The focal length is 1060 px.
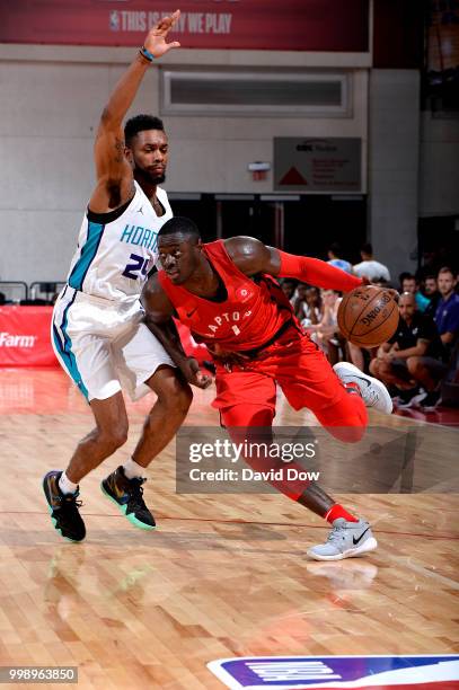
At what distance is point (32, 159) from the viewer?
19.2 meters

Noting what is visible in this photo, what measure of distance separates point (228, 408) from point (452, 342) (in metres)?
6.30

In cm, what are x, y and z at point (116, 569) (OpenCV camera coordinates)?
(-48, 95, 451)

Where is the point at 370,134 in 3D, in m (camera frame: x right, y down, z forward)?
(2.65, -3.95, 19.98)

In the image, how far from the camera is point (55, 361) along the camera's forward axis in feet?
52.5

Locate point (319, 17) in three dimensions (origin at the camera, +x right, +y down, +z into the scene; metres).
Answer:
(1.63, -5.91, 19.19)

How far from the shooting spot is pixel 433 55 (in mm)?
19516

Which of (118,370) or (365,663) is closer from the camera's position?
(365,663)

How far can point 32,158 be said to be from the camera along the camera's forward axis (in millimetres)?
19156

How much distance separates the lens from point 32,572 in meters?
4.46

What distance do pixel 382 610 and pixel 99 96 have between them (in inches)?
651

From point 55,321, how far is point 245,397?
3.29 ft

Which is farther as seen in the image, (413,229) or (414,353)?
(413,229)

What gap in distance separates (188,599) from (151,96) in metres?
16.3

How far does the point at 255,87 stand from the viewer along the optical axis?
1964 centimetres

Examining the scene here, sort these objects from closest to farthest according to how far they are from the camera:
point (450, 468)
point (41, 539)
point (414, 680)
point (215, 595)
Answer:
point (414, 680)
point (215, 595)
point (41, 539)
point (450, 468)

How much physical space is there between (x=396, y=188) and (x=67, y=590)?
54.9 feet

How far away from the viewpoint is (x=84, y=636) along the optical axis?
3568mm

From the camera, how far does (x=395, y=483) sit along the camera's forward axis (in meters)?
6.55

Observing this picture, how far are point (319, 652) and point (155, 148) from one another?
251 cm

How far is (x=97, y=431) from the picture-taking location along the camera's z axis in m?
4.96

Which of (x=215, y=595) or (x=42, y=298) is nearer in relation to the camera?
(x=215, y=595)

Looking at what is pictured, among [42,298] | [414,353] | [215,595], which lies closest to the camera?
[215,595]
